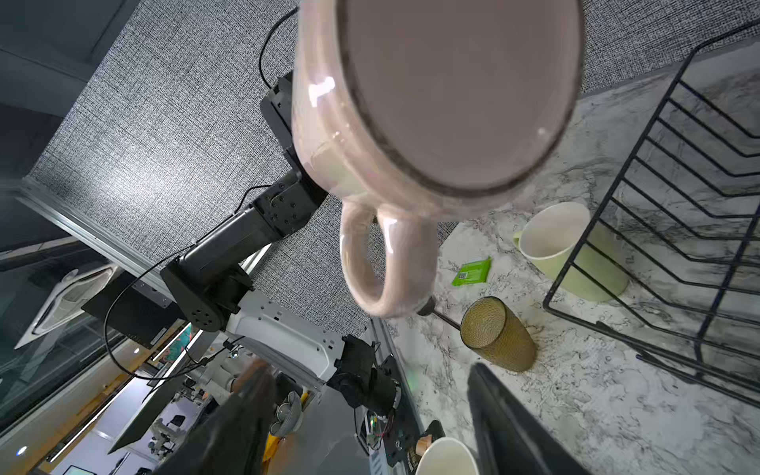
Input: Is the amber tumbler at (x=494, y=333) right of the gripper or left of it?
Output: right
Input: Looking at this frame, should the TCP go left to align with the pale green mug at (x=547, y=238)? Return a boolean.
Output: false
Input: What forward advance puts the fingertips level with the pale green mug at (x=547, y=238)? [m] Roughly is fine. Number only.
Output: 0.25
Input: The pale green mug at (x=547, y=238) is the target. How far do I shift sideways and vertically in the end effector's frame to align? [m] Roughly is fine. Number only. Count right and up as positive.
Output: [0.25, -0.09]
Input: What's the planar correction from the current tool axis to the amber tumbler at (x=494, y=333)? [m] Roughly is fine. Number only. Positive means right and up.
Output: [0.16, -0.17]
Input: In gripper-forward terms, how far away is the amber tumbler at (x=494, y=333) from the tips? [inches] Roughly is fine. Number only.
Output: 7
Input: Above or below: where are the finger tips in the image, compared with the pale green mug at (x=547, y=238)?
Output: below
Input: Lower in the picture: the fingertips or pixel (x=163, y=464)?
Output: pixel (x=163, y=464)
